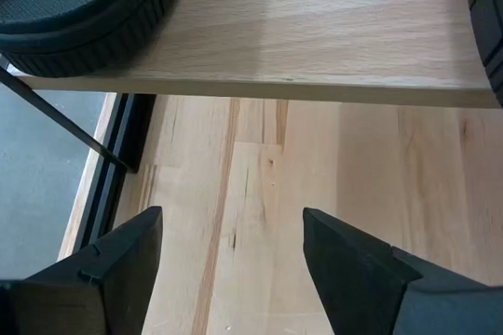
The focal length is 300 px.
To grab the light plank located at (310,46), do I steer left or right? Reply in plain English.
The side of the gripper that the light plank located at (310,46) is on is the right.
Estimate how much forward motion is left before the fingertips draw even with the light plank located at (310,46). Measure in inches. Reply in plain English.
The fingertips would draw even with the light plank located at (310,46) after a forward move of 1.3 in.
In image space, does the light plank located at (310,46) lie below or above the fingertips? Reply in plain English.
The light plank located at (310,46) appears above the fingertips in the image.
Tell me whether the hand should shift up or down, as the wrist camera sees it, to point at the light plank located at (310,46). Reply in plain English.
To point right at the light plank located at (310,46), the image-frame shift for the gripper is up.
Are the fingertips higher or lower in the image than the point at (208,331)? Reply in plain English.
In the image, the fingertips appear higher than the point at (208,331).
